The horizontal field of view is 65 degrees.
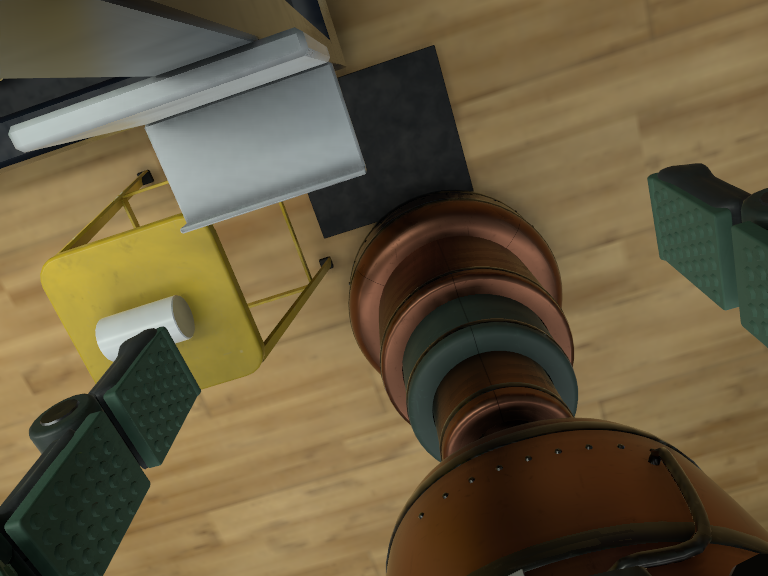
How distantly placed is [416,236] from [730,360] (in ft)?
3.364

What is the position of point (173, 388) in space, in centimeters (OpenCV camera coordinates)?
(-6.0, 2.8, 17.0)

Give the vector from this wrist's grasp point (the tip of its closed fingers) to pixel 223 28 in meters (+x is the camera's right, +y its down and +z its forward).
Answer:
(-0.060, -0.089, 0.033)

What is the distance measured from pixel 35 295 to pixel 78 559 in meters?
1.696

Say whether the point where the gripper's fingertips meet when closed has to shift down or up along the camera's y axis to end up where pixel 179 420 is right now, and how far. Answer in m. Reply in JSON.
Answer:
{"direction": "down", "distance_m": 0.036}

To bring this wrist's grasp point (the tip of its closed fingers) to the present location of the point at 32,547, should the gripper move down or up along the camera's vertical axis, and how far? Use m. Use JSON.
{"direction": "down", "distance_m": 0.047}

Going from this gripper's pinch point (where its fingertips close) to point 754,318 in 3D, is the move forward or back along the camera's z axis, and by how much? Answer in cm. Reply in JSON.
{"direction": "back", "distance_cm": 4.9}

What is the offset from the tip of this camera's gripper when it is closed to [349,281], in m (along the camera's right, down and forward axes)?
(-0.097, -0.018, 1.423)

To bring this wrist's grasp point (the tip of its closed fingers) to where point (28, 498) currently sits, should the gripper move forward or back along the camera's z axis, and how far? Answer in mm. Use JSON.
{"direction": "back", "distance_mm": 55}

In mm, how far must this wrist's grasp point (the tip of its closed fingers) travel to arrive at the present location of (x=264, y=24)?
192

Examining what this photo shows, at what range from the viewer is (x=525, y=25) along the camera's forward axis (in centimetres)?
139.3

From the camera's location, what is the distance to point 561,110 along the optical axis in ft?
4.789

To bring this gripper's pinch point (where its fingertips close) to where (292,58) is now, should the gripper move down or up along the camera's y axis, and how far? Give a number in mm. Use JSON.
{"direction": "up", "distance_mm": 101}

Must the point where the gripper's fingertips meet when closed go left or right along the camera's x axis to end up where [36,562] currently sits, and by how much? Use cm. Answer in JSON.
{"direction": "left", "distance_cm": 7.1}

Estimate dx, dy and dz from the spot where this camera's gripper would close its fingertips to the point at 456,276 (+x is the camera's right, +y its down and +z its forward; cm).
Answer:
(12.8, -2.2, 93.9)

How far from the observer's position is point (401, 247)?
136.0cm

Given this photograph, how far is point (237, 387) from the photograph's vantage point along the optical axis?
5.544 ft

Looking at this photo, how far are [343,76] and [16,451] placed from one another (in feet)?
4.628

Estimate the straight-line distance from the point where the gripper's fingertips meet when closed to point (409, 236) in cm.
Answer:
119.1

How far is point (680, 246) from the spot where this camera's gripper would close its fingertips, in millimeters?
72
